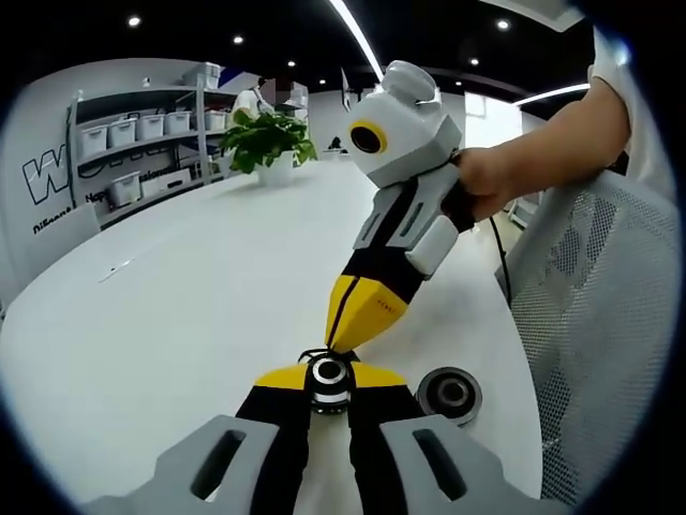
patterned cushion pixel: patterned cushion not found
